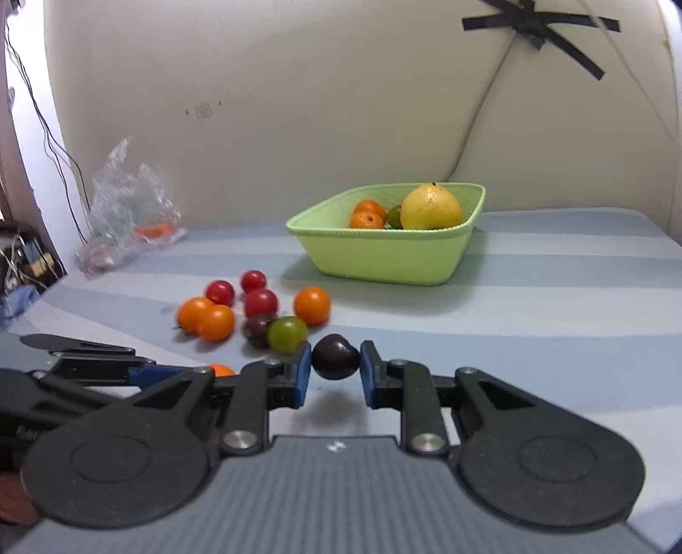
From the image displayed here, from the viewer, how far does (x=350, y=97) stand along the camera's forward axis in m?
0.393

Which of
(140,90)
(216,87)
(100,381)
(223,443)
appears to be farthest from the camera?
(140,90)

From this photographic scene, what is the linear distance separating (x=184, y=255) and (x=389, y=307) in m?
0.378

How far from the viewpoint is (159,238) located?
55.0 cm

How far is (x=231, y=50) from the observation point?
1.304ft

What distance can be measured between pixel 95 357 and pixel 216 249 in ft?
1.096

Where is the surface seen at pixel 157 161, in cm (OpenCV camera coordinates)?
(-36.2, -23.1, 55.9)

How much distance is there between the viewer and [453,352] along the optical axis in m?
0.192

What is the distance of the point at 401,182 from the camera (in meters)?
0.436

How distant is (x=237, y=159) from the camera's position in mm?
502

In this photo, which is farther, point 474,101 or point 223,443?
point 474,101

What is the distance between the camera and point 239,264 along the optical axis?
39.7 cm

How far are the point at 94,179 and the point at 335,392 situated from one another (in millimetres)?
690

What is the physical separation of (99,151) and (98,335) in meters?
0.570

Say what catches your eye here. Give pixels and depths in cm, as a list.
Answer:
- striped table (554,307): 19.9 cm

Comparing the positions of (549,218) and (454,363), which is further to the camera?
(549,218)

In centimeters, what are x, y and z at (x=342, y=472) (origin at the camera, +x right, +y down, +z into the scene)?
(0.2, 3.4, 4.7)

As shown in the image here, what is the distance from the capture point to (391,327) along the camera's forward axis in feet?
0.751
